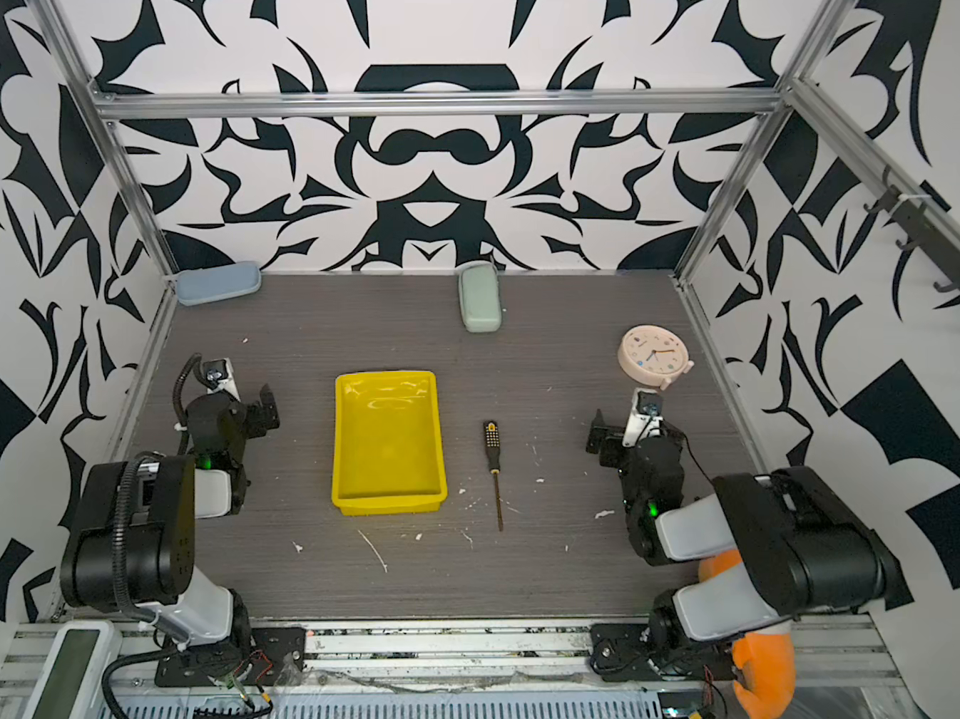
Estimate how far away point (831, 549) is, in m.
0.460
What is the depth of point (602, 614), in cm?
79.0
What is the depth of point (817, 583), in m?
0.446
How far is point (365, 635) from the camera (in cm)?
78.0
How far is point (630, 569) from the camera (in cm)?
83.8
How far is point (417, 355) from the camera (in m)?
1.094
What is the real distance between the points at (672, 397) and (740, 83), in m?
0.574
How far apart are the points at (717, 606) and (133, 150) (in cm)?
116.1
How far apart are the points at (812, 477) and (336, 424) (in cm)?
64.3
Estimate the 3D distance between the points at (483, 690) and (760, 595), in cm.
40.9
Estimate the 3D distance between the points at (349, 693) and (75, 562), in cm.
44.9
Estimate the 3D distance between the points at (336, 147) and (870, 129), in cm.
85.3
